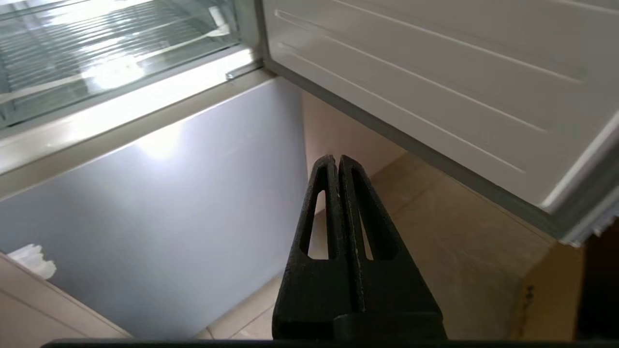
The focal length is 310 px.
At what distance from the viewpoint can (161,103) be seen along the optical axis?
59.4 centimetres

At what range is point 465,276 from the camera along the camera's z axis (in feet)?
3.759

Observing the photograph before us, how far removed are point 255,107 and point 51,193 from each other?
1.252ft

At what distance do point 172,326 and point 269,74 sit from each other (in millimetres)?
778

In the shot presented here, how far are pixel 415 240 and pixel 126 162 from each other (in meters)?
1.069

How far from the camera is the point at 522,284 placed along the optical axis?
1105mm

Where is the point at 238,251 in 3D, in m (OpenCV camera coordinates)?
(-0.209, 0.225, 0.908)

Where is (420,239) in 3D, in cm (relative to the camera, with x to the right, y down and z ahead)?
(44.5, 26.8, 125.6)

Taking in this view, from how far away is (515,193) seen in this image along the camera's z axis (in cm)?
33.9

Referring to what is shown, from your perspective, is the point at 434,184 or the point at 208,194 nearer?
the point at 208,194

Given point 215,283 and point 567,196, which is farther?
point 215,283

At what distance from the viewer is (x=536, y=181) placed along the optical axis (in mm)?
312

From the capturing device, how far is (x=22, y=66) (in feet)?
1.644

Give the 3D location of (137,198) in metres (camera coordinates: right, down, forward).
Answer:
(-0.335, 0.048, 0.601)

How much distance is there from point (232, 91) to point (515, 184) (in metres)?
0.511

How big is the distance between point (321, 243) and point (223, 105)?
0.684 m

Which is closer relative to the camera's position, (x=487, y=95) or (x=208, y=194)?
(x=487, y=95)

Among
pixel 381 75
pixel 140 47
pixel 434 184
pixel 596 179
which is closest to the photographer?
pixel 596 179

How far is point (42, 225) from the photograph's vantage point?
0.518 m

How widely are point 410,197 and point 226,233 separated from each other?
883mm

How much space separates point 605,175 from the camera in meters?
0.266

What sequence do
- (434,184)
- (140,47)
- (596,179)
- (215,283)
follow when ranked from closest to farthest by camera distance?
(596,179) → (140,47) → (215,283) → (434,184)

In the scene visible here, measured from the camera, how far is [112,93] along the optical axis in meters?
0.550
